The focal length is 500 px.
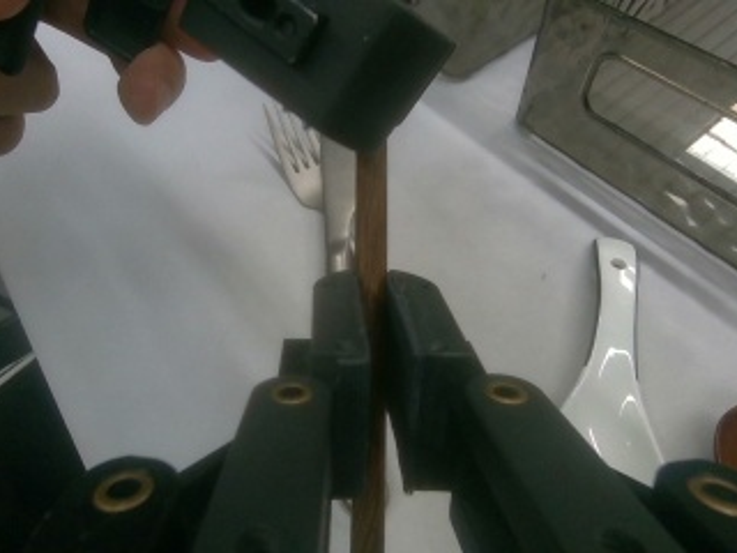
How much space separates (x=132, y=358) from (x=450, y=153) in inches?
7.31

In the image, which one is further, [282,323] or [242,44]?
[282,323]

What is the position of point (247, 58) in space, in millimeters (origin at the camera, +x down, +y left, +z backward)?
(-35, 20, -79)

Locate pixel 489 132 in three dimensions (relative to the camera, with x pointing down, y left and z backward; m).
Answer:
(-0.076, -0.063, -0.271)

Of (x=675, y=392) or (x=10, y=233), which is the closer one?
(x=675, y=392)

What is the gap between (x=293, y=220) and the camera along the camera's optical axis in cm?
24.9

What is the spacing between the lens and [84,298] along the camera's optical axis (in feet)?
0.76

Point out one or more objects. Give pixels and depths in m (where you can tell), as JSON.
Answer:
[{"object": "stick", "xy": [369, 208]}, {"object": "fork", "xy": [300, 162], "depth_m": 0.262}]

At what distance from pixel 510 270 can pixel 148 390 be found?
16.7 cm

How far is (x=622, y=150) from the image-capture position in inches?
8.99

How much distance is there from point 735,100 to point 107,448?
0.27 m

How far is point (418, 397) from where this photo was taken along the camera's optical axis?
7.1 centimetres

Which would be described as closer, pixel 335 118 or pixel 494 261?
pixel 335 118

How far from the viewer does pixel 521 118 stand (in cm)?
26.6

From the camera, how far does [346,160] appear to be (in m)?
0.26

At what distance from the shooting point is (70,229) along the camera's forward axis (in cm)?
25.2

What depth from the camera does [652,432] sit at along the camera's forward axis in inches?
7.20

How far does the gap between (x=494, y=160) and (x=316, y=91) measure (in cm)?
19.8
